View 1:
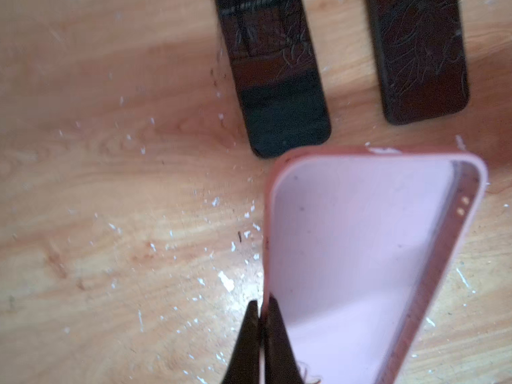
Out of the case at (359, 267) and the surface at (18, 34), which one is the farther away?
surface at (18, 34)
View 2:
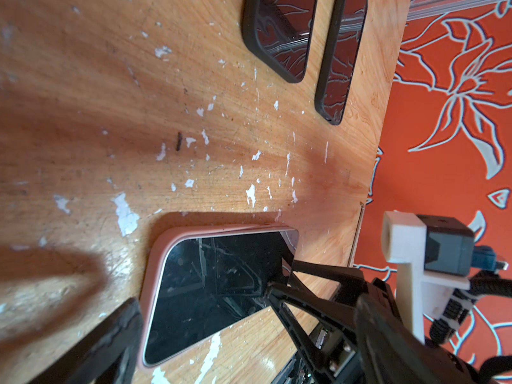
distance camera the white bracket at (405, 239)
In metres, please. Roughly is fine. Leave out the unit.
0.16
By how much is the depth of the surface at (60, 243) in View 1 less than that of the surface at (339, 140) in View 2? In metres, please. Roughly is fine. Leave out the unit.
0.10
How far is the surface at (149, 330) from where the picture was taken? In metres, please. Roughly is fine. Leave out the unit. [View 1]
0.23
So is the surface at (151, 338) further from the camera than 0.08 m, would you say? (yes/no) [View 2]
yes
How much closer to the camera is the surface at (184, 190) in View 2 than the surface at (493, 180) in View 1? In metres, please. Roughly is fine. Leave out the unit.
0.09
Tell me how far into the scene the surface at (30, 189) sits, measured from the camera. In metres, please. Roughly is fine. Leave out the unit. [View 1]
0.22
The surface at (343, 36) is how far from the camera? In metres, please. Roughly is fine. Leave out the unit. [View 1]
0.20
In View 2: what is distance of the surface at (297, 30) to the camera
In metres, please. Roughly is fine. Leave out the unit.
0.16
